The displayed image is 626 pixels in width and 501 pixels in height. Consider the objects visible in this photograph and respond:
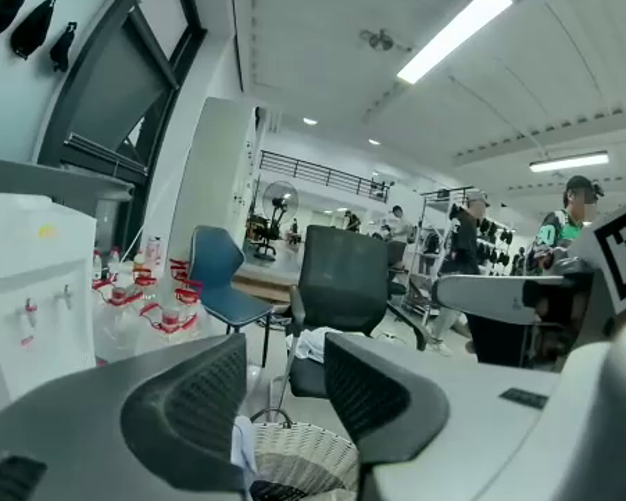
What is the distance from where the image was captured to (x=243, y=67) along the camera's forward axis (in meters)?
1.88

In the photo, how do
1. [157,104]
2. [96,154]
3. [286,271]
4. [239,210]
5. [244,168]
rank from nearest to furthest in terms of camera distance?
[96,154], [157,104], [244,168], [239,210], [286,271]

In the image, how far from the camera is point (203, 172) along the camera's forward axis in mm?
1398

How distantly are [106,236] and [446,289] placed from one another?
1977 millimetres

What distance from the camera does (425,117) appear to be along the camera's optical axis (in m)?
2.47

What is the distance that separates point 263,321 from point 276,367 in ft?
1.87

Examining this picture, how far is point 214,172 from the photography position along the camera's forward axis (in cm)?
141.8

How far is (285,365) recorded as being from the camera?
1.33m

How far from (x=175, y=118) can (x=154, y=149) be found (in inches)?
12.21

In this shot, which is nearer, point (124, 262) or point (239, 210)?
point (124, 262)

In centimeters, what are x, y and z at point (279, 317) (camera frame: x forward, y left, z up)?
(190.3, 29.9, -62.3)

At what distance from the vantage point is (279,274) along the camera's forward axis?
9.534 ft

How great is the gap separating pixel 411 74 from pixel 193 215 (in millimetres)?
2247

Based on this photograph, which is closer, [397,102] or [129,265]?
[129,265]

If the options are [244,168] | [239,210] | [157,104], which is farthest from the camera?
[239,210]

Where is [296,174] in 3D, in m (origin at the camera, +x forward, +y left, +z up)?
(6.170, 0.483, 2.346)

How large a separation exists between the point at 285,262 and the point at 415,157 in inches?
125.12

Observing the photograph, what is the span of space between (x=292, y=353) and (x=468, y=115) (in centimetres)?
327.0

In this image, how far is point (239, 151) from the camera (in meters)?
1.44

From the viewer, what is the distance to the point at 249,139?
5.189 ft

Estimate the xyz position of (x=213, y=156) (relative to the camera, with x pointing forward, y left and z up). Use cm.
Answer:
(139.9, 75.9, 72.4)

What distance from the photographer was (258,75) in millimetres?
2232

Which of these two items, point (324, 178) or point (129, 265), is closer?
point (129, 265)
